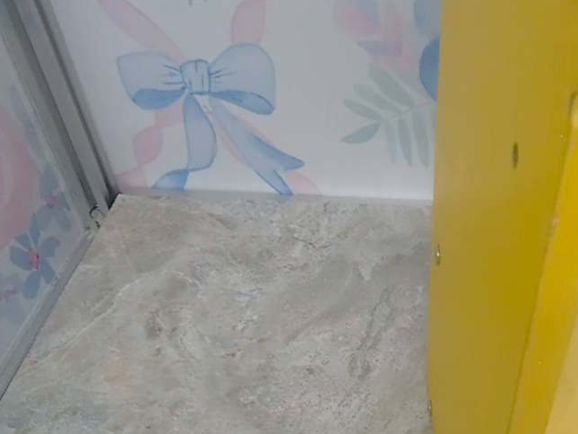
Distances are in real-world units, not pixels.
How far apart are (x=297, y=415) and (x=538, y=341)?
1.023 feet

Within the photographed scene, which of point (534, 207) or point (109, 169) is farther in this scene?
point (109, 169)

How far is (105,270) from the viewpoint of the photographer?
0.587m

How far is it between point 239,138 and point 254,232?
102mm

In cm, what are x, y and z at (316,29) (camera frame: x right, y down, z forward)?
(3.3, -15.0, 58.7)

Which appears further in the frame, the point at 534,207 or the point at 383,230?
the point at 383,230

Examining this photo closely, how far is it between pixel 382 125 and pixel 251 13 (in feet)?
0.471

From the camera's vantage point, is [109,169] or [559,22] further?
[109,169]

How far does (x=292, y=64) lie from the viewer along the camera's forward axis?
23.97 inches

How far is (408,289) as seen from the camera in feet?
1.706

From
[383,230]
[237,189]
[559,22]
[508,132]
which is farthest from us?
[237,189]

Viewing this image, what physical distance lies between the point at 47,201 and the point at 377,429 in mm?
395

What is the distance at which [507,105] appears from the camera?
165 millimetres

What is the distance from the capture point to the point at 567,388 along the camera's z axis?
0.221 m

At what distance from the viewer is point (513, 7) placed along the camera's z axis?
15.9 cm

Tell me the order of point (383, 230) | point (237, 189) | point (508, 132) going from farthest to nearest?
1. point (237, 189)
2. point (383, 230)
3. point (508, 132)

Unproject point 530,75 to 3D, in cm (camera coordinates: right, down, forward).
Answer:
(5.8, -3.2, 14.2)

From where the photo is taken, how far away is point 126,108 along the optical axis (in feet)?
2.197

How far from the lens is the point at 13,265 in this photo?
60.5 cm

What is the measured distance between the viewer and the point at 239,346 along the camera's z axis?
1.618ft

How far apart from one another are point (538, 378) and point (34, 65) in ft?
1.868

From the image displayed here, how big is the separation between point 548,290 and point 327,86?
49.4 cm

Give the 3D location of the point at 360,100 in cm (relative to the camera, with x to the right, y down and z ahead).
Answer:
(7.4, -10.1, 61.1)
